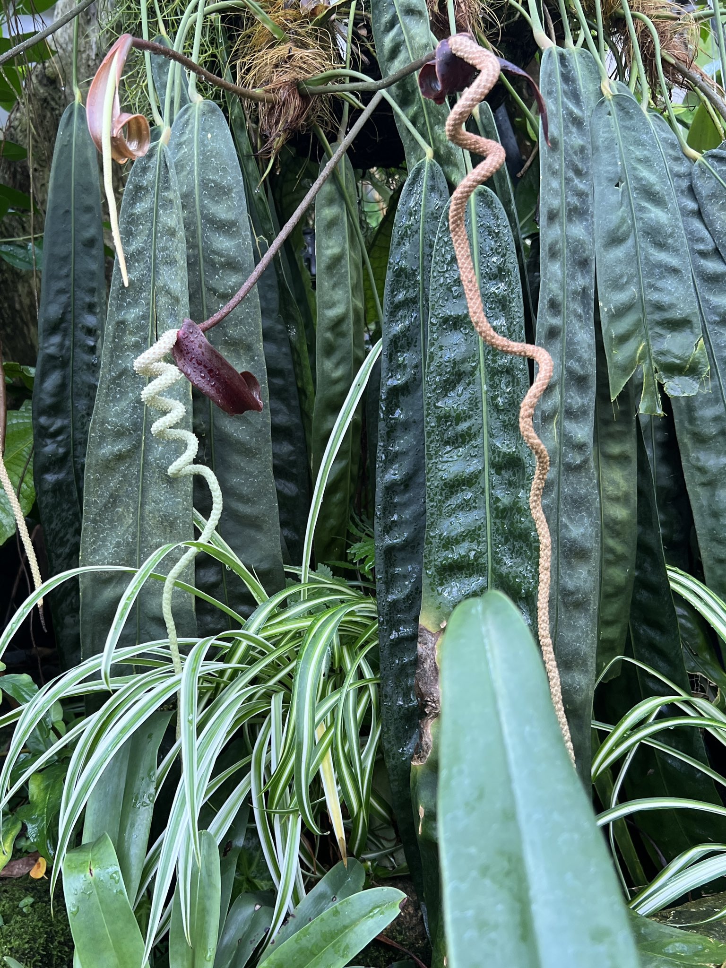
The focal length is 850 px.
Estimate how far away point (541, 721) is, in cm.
34.6
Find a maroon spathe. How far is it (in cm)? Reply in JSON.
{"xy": [462, 76], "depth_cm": 56.4}
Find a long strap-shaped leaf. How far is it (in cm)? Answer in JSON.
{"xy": [470, 478], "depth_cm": 58.5}
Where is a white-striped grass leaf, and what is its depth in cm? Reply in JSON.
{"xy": [179, 802], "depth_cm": 64.5}
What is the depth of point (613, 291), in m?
0.724
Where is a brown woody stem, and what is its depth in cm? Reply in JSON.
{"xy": [294, 217], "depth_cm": 68.0}
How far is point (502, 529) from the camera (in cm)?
57.3
